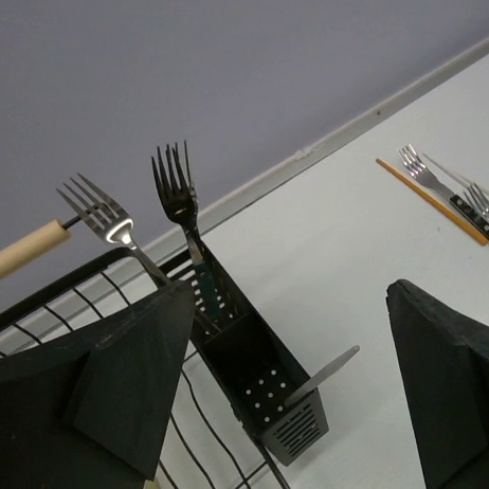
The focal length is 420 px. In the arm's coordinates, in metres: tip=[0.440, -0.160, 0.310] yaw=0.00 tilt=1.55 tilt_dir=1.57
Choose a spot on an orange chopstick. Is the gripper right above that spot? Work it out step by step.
Orange chopstick: pixel (472, 232)
Going straight down, the gripper lands at: (350, 451)
Offset right in the image ~ 0.160 m
Offset up in the image ~ 0.225 m
Image right, in the arm's axes = (cos(yaw), sin(yaw)) = (cos(0.00), sin(0.00)) = (1.000, 0.000)
Image up, in the arm's axes = (-sin(yaw), cos(yaw)) = (0.000, 1.000)
Move = offset right * image right + offset up * image up = 0.160 * (1.000, 0.000) + 0.225 * (0.000, 1.000) = (0.160, 0.225) m
Goal = tip + move = (0.440, -0.160) + (0.160, 0.225) = (0.600, 0.065) m
Distance to move = sqrt(0.160**2 + 0.225**2) = 0.276 m
Lined up (within 0.02 m)? 0.276 >= 0.02, so no
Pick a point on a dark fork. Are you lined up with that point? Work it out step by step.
Dark fork: pixel (176, 187)
Going straight down, the gripper lands at: (350, 451)
Offset right in the image ~ -0.103 m
Offset up in the image ~ 0.142 m
Image right, in the arm's axes = (cos(yaw), sin(yaw)) = (cos(0.00), sin(0.00)) = (1.000, 0.000)
Image up, in the arm's axes = (-sin(yaw), cos(yaw)) = (0.000, 1.000)
Move = offset right * image right + offset up * image up = -0.103 * (1.000, 0.000) + 0.142 * (0.000, 1.000) = (-0.103, 0.142) m
Goal = tip + move = (0.440, -0.160) + (-0.103, 0.142) = (0.337, -0.018) m
Distance to move = sqrt((-0.103)**2 + 0.142**2) = 0.175 m
Lined up (within 0.02 m)? 0.175 >= 0.02, so no
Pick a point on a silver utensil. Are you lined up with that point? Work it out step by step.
Silver utensil: pixel (415, 166)
Going straight down, the gripper lands at: (350, 451)
Offset right in the image ~ 0.113 m
Offset up in the image ~ 0.341 m
Image right, in the arm's axes = (cos(yaw), sin(yaw)) = (cos(0.00), sin(0.00)) = (1.000, 0.000)
Image up, in the arm's axes = (-sin(yaw), cos(yaw)) = (0.000, 1.000)
Move = offset right * image right + offset up * image up = 0.113 * (1.000, 0.000) + 0.341 * (0.000, 1.000) = (0.113, 0.341) m
Goal = tip + move = (0.440, -0.160) + (0.113, 0.341) = (0.553, 0.181) m
Distance to move = sqrt(0.113**2 + 0.341**2) = 0.359 m
Lined up (within 0.02 m)? 0.359 >= 0.02, so no
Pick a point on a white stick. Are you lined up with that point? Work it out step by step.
White stick: pixel (455, 176)
Going straight down, the gripper lands at: (350, 451)
Offset right in the image ~ 0.161 m
Offset up in the image ~ 0.317 m
Image right, in the arm's axes = (cos(yaw), sin(yaw)) = (cos(0.00), sin(0.00)) = (1.000, 0.000)
Image up, in the arm's axes = (-sin(yaw), cos(yaw)) = (0.000, 1.000)
Move = offset right * image right + offset up * image up = 0.161 * (1.000, 0.000) + 0.317 * (0.000, 1.000) = (0.161, 0.317) m
Goal = tip + move = (0.440, -0.160) + (0.161, 0.317) = (0.601, 0.157) m
Distance to move = sqrt(0.161**2 + 0.317**2) = 0.356 m
Lined up (within 0.02 m)? 0.356 >= 0.02, so no
